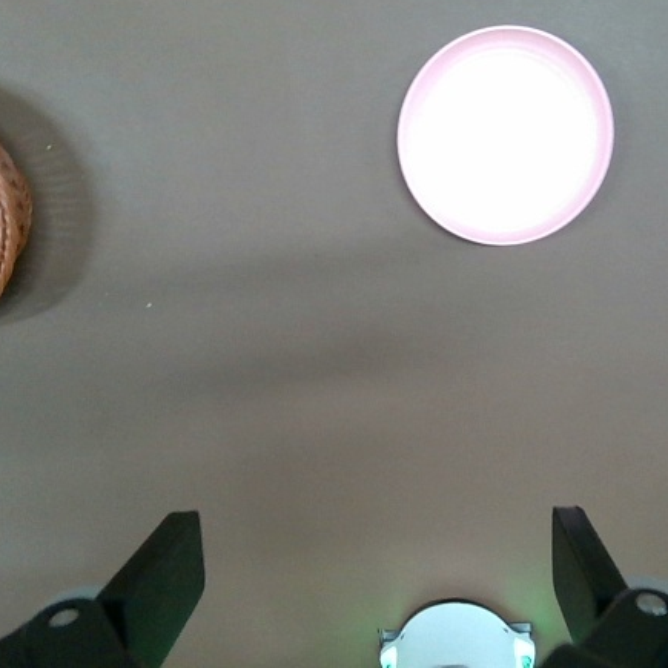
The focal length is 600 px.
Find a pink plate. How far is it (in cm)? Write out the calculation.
Location: (507, 122)
Opposite edges: (505, 26), (505, 244)
Apparent span = 244 - 26 = 218 px
Actual span: about 19.6 cm
Depth = focal length * actual span / apparent span = 600 * 19.6 / 218 = 53.9 cm
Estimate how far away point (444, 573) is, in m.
0.702
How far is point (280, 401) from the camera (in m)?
0.654
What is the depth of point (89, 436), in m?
0.679
